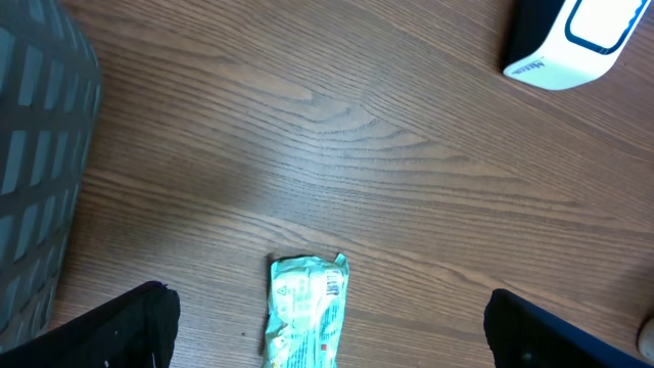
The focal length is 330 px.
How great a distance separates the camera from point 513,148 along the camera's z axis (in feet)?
1.242

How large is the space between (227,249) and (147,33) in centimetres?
19.3

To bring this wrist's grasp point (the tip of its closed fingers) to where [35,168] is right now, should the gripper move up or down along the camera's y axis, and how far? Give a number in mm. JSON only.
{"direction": "up", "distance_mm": 42}

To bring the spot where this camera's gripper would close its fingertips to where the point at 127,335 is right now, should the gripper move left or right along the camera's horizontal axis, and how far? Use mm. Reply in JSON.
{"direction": "left", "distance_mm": 47}

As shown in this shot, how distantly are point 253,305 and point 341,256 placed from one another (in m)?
0.097

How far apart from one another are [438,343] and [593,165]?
0.297 metres

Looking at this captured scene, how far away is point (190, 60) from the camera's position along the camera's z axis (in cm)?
27.5

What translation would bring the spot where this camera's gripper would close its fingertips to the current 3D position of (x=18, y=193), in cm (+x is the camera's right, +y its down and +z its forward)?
(-13.6, -3.0, 5.0)

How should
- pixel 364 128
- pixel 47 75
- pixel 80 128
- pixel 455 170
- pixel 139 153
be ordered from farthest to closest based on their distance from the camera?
1. pixel 455 170
2. pixel 364 128
3. pixel 139 153
4. pixel 80 128
5. pixel 47 75

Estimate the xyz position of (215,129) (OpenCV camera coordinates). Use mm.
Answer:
(-98, -48, 287)

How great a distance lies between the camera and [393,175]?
34.0 cm

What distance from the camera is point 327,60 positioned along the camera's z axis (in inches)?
12.09

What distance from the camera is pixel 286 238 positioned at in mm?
317

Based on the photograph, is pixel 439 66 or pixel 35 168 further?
pixel 439 66

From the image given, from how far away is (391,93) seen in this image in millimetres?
329

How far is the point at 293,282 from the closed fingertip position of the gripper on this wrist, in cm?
21.2

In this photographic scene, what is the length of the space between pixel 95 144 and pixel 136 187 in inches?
1.77

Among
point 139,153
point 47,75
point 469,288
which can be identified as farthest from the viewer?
point 469,288

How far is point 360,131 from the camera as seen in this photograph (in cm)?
32.4

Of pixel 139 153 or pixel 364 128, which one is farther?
pixel 364 128

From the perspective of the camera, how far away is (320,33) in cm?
30.2

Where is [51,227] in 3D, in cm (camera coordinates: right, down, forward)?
(-16.9, 2.6, 20.0)

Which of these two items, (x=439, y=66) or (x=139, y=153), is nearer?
(x=139, y=153)

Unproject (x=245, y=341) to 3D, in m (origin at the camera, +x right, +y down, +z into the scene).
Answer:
(-0.080, 0.151, 0.318)

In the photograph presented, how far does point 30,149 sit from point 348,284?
10.84 inches

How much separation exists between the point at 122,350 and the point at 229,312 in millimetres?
250

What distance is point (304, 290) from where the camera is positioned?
30.2 centimetres
